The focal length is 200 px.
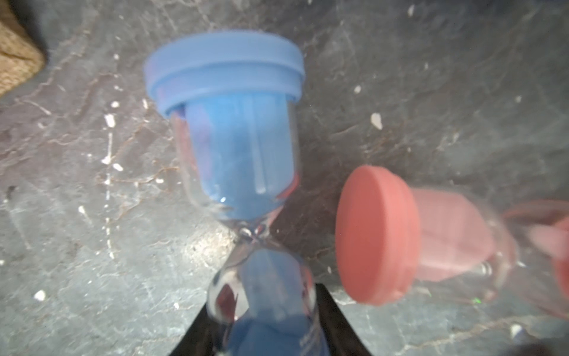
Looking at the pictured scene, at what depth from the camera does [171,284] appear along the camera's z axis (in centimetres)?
11.1

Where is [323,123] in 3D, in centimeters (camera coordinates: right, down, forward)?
(2.1, -2.2, 8.7)

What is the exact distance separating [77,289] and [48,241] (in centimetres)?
3.1

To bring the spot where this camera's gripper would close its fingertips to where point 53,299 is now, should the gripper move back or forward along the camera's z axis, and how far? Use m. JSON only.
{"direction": "forward", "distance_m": 0.024}

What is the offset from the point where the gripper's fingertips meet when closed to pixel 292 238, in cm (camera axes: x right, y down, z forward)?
(0.8, -2.2, 0.5)

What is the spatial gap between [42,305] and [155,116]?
0.443ft

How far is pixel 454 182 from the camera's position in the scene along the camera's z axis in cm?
8.9

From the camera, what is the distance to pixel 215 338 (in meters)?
0.063

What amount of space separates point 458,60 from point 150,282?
0.176 m

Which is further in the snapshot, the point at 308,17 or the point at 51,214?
the point at 51,214

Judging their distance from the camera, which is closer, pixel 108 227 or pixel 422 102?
pixel 422 102

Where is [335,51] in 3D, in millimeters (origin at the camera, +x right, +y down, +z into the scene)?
(24, -48, 80)

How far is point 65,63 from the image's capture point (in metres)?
0.088

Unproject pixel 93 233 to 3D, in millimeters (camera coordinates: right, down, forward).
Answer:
(-98, 28, 107)

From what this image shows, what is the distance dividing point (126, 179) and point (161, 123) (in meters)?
0.033

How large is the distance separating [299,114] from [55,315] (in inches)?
7.19

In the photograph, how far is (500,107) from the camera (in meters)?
0.081

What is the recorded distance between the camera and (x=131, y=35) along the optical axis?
84 mm

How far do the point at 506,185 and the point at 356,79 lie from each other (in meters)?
0.080

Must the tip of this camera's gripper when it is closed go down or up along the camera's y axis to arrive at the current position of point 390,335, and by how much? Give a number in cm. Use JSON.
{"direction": "down", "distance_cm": 3.0}

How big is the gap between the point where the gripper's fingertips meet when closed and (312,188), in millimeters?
49

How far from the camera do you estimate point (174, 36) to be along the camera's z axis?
0.271 feet

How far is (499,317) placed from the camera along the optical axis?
0.103m

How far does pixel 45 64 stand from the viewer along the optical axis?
3.49 inches
